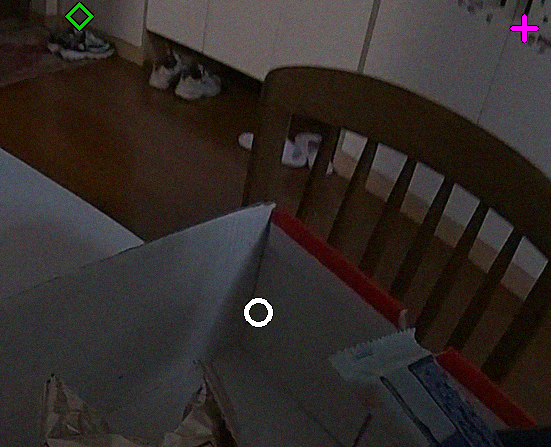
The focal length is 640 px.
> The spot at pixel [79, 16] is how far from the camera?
9.3 ft
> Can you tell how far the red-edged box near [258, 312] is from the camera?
1.2 ft
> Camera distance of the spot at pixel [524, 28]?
5.4 ft
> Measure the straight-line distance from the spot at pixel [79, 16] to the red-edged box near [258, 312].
9.2 ft
